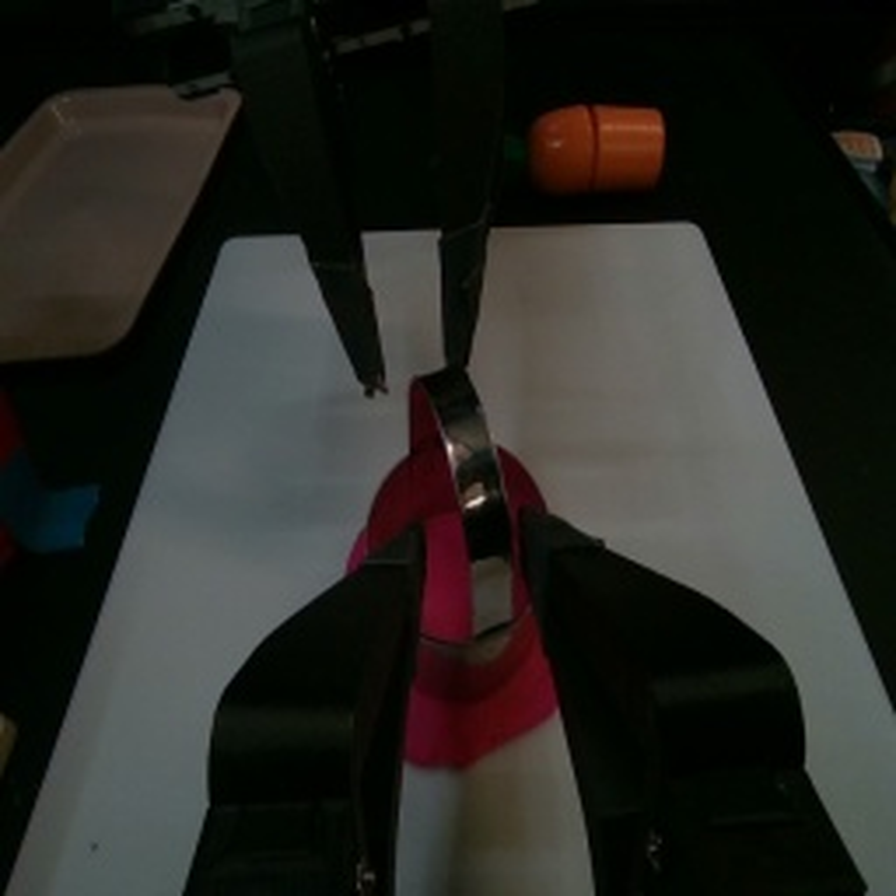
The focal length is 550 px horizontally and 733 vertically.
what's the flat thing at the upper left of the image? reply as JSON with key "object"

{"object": "tray"}

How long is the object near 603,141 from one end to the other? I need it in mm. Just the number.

72

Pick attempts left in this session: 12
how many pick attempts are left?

12 pick attempts

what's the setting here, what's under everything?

A dimly lit black tabletop with a white board lying on it.

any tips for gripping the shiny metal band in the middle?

Grip gently across its flat sides.

